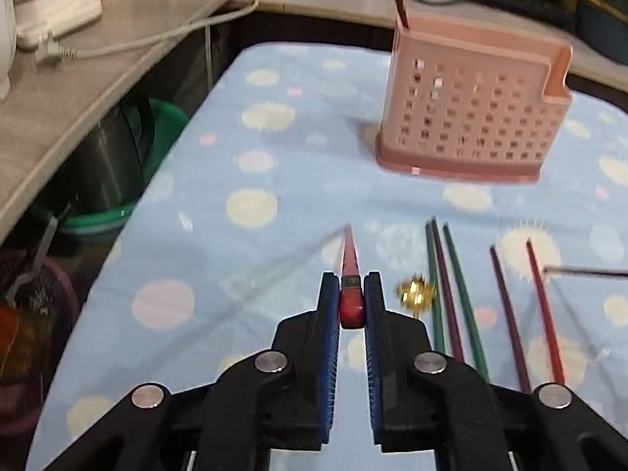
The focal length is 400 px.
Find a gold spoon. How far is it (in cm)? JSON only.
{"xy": [416, 294], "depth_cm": 29.4}
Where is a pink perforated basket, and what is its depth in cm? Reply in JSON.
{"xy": [472, 121], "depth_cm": 36.3}
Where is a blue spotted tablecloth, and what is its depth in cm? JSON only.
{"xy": [219, 265], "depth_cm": 29.9}
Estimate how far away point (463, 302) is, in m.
0.297
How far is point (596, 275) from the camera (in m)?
0.326
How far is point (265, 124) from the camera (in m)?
0.441
